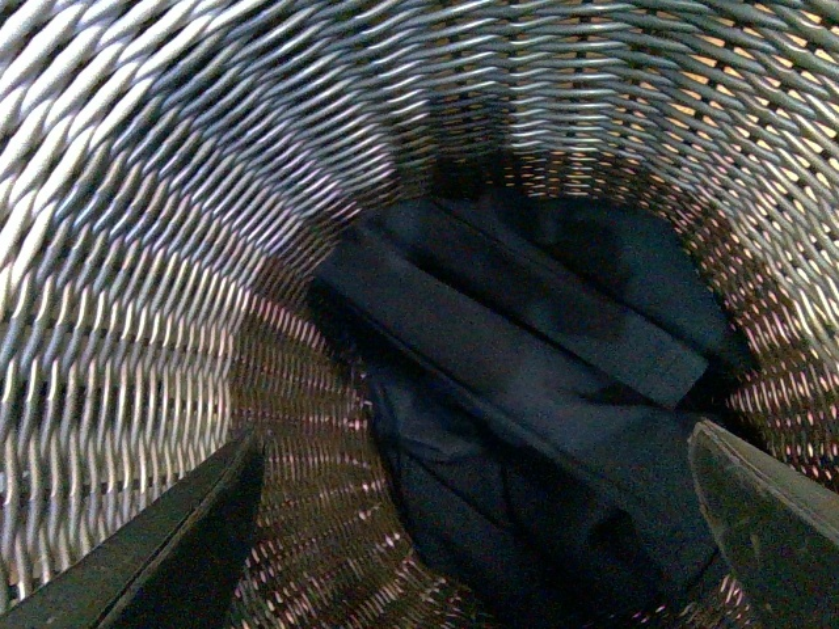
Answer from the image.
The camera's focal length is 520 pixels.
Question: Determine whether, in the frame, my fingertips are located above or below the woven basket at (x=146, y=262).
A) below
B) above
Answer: A

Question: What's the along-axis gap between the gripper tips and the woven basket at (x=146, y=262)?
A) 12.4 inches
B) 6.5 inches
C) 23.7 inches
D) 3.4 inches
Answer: B

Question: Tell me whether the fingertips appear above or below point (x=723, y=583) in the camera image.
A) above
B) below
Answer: A

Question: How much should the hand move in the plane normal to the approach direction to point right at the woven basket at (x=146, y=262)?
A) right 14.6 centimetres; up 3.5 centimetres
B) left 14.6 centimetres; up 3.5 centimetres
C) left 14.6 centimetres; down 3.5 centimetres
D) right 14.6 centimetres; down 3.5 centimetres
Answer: C

